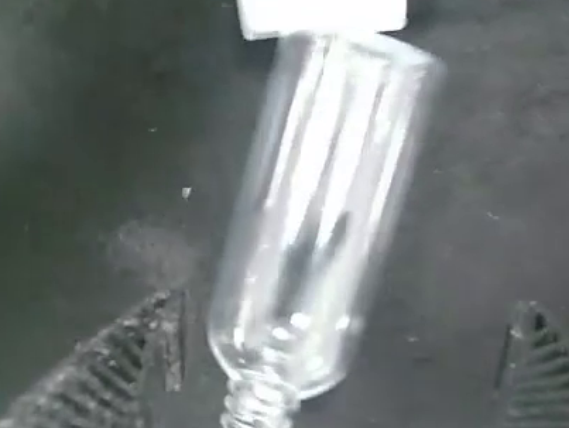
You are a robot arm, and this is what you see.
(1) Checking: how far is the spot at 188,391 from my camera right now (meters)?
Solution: 0.196
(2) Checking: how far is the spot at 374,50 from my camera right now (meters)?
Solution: 0.169
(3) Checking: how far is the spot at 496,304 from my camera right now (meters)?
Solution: 0.193
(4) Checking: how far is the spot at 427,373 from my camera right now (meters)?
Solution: 0.196
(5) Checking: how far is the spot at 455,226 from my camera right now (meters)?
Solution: 0.188
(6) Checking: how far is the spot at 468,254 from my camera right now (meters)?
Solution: 0.190
